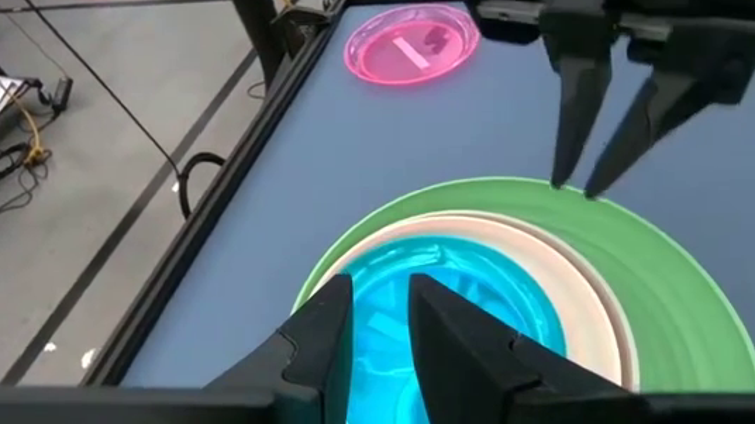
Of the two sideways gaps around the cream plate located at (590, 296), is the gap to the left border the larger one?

yes

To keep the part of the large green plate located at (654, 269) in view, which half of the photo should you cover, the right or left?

left

